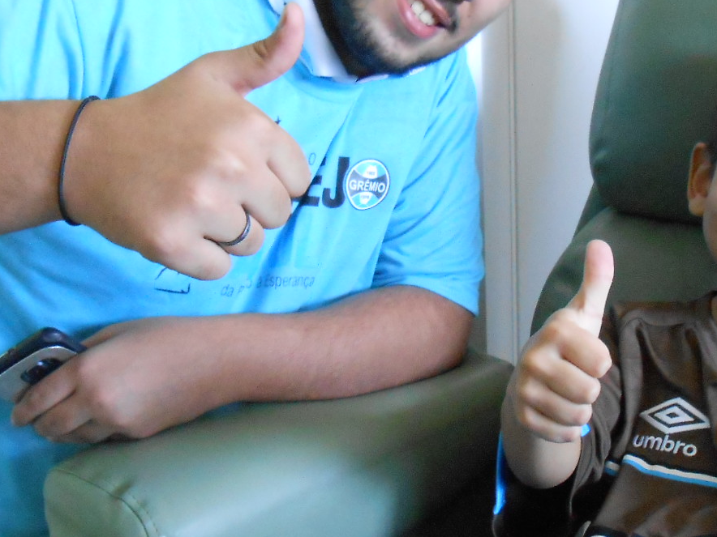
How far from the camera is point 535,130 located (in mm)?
1186

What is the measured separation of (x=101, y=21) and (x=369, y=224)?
0.36 m

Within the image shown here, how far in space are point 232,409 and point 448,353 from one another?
0.25 metres

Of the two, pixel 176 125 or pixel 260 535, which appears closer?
pixel 176 125

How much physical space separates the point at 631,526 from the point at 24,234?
63 cm

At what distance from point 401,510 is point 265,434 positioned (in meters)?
0.15

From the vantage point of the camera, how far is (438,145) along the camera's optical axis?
1.01m

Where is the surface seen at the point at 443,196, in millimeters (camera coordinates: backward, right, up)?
(-1014, 104, 88)

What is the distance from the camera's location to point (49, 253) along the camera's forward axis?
2.76ft

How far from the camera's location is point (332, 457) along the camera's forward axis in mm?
726

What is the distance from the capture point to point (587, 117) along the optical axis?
118cm

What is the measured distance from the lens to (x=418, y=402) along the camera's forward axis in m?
0.84

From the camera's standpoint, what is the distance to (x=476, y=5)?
880mm

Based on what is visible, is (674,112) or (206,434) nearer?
(206,434)

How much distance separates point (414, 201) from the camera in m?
1.00

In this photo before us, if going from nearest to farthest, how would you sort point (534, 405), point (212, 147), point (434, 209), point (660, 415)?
1. point (212, 147)
2. point (534, 405)
3. point (660, 415)
4. point (434, 209)

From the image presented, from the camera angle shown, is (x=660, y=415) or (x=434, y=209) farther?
(x=434, y=209)

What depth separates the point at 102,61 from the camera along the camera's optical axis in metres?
0.81

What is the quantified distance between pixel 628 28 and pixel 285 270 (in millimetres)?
469

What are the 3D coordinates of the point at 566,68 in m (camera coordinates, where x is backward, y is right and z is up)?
(-1.16, 0.29, 0.28)

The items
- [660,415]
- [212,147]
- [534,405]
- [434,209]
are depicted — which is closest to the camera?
[212,147]

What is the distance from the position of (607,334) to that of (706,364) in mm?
99

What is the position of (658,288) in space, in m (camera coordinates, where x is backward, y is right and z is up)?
(-0.89, 0.33, -0.02)
